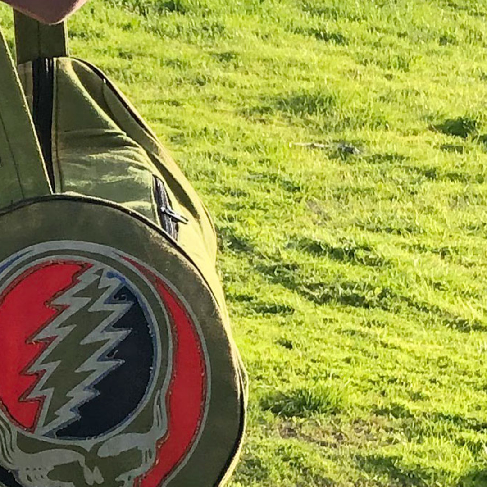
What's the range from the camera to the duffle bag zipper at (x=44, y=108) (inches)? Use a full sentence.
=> The duffle bag zipper at (x=44, y=108) lies at roughly 63.6 inches from the camera.
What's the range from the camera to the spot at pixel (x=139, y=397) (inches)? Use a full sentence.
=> The spot at pixel (x=139, y=397) lies at roughly 55.6 inches from the camera.
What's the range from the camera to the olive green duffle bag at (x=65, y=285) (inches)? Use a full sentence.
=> The olive green duffle bag at (x=65, y=285) lies at roughly 55.4 inches from the camera.
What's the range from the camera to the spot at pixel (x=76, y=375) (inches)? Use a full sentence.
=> The spot at pixel (x=76, y=375) lies at roughly 55.8 inches from the camera.
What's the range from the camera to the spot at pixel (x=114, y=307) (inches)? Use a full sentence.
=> The spot at pixel (x=114, y=307) lies at roughly 55.3 inches from the camera.
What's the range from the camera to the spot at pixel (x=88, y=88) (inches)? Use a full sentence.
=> The spot at pixel (x=88, y=88) lies at roughly 64.7 inches from the camera.
